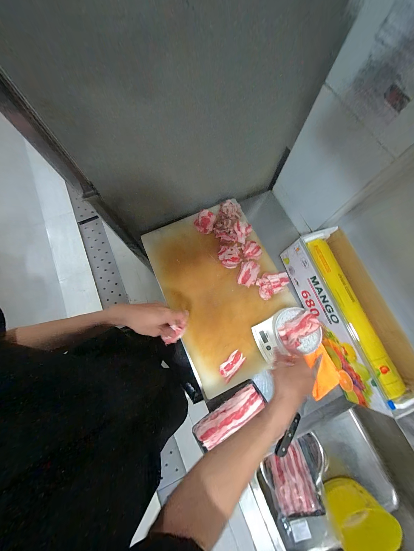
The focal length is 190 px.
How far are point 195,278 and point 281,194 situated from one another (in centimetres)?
45.0

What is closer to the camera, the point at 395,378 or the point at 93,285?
the point at 395,378

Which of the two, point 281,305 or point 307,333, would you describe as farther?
point 281,305

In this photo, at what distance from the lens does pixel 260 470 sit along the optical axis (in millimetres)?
704

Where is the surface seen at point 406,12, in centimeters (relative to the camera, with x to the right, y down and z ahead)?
(32.6, -43.1, 30.6)

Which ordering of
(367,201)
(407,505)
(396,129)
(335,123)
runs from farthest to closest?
(407,505)
(367,201)
(335,123)
(396,129)

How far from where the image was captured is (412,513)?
688mm

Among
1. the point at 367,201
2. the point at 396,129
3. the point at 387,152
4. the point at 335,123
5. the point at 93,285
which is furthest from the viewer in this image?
the point at 93,285

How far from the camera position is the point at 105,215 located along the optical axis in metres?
0.63

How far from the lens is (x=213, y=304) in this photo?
63.7cm

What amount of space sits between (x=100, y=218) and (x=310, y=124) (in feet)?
5.36

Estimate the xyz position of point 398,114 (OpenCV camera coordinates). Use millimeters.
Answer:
(367, -309, 359)

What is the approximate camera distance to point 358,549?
61.3 cm

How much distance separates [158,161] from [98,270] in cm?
124.2

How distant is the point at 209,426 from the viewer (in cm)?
53.4

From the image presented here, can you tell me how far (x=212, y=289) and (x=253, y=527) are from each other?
0.93 metres

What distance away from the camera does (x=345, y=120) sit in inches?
17.98

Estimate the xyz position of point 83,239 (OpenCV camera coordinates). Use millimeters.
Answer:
(-1021, -301, 1555)

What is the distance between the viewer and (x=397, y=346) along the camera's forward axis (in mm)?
527

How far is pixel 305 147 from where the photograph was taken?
577 millimetres

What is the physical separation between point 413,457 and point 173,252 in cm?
122.0

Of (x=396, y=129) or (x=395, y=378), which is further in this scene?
(x=395, y=378)

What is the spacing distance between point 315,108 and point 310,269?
0.44 m
